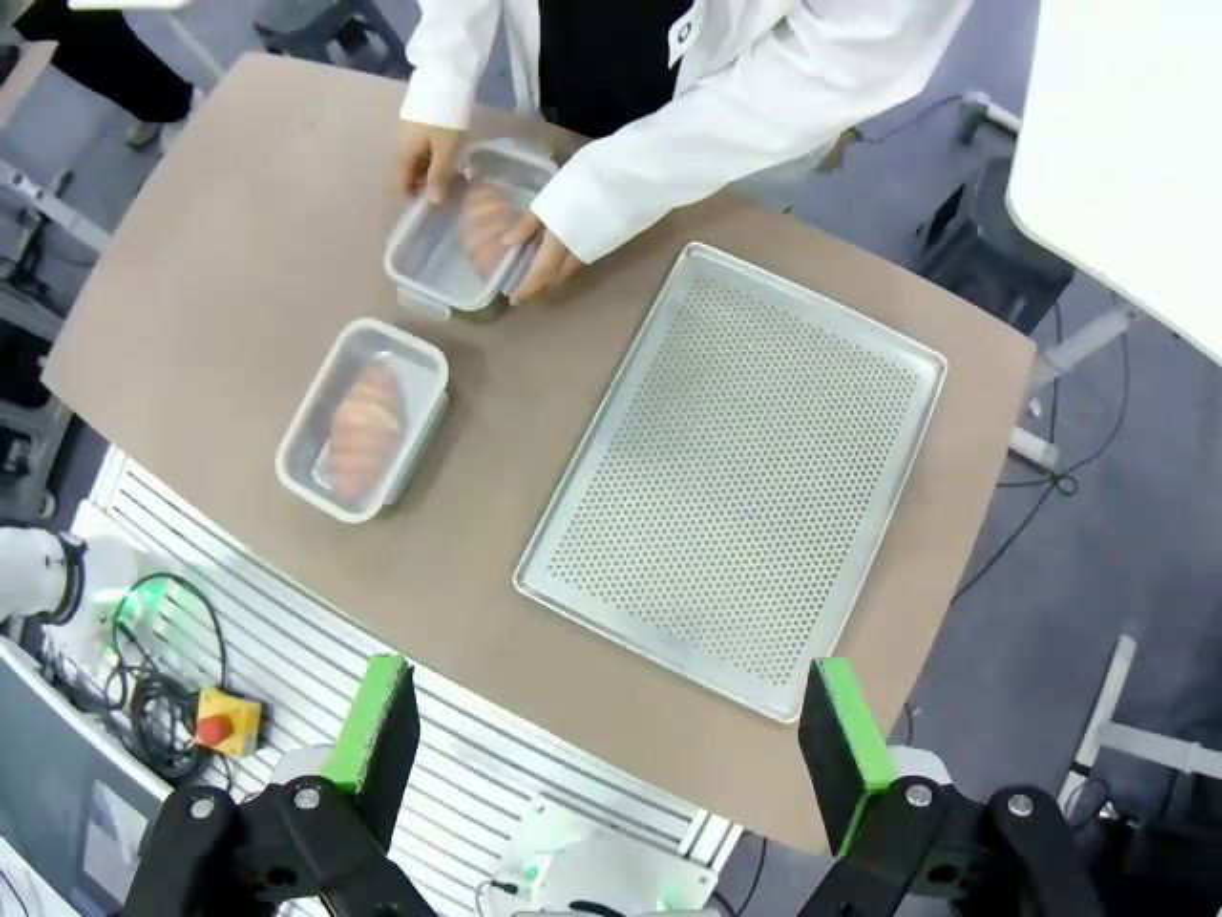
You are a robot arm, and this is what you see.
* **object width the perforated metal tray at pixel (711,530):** 12.1 inches
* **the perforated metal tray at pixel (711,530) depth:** 26.2 inches
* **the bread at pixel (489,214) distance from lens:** 28.3 inches
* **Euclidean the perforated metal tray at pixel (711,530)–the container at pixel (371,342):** 15.7 inches
